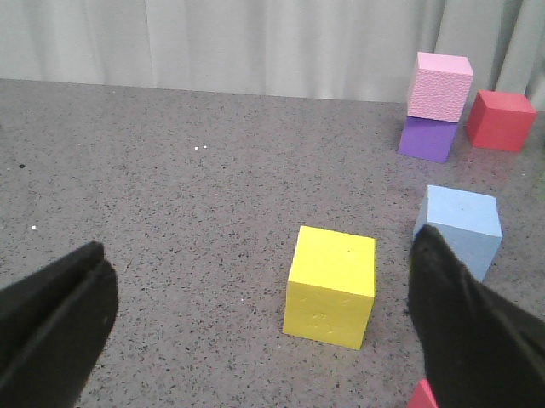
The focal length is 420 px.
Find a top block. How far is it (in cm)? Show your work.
Position in the image: (441, 80)
Edges: (435, 119), (444, 55)
Size in the image = sqrt((444 - 435)^2 + (119 - 55)^2) = 65 px
Physical size ≈ 7.9 cm
Distance = focal length * physical size / size in the image = 420 * 7.9 / 65 = 51.0 cm
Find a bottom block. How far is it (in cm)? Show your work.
Position in the image: (427, 138)
Edges: (403, 133), (451, 143)
Size in the image = sqrt((451 - 403)^2 + (143 - 133)^2) = 49 px
Physical size ≈ 5.9 cm
Distance = focal length * physical size / size in the image = 420 * 5.9 / 49 = 50.6 cm
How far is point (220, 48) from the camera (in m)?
0.658
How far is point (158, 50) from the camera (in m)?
0.665
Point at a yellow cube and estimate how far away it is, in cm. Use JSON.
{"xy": [329, 293], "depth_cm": 29.0}
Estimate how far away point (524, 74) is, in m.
0.656
